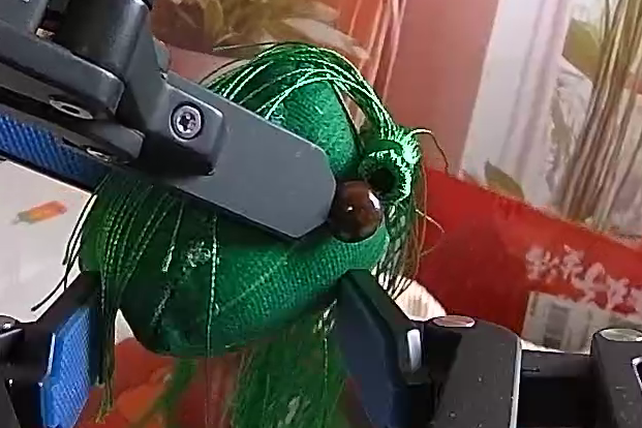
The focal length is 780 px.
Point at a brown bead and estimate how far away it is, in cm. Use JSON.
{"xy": [357, 210], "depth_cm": 13.1}
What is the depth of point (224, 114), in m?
0.12
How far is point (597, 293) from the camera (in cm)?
42.6
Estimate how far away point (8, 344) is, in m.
0.10
